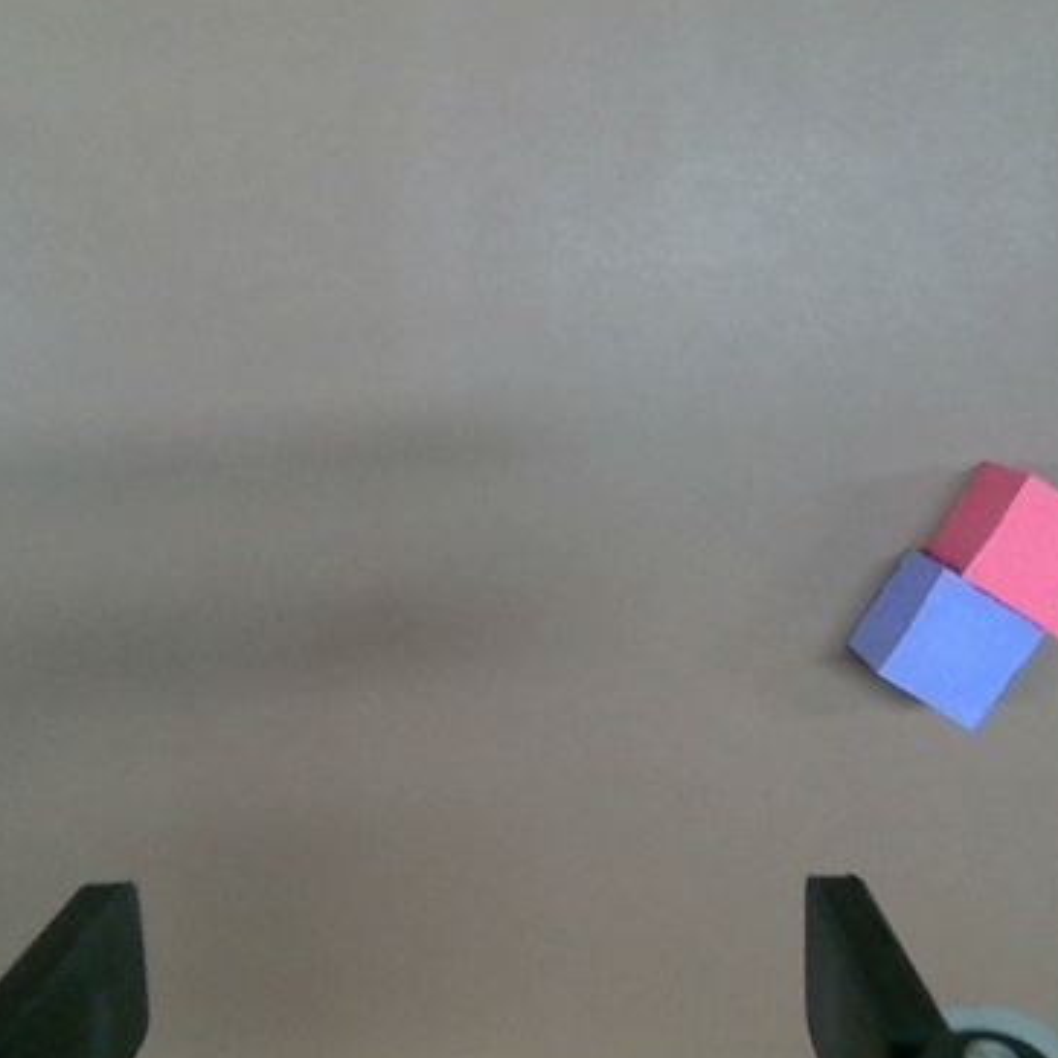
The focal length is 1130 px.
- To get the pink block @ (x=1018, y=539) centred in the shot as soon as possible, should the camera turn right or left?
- Right
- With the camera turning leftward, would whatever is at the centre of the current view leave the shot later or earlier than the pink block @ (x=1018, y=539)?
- Later
